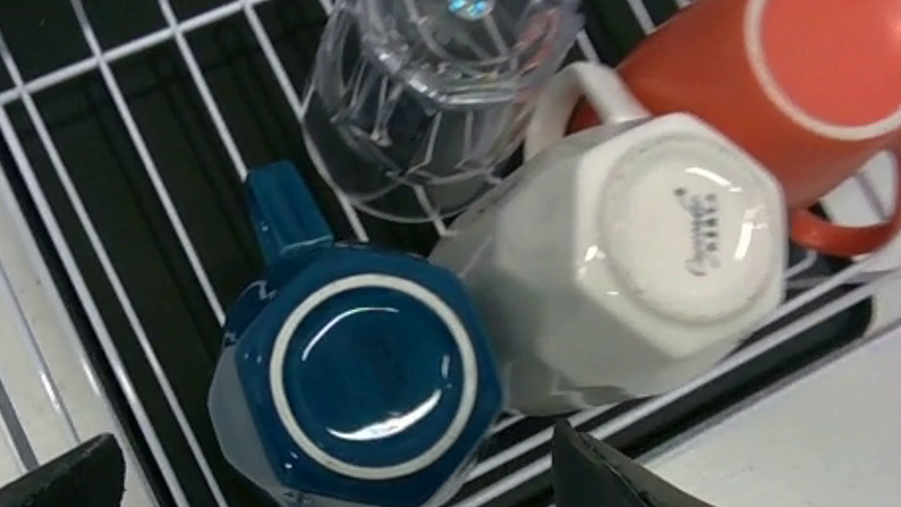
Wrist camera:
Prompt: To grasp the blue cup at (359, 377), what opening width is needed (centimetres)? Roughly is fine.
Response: 7 cm, roughly.

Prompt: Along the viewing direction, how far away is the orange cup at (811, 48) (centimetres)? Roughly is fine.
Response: Maybe 21 cm.

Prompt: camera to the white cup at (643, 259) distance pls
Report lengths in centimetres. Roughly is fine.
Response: 19 cm from the camera.

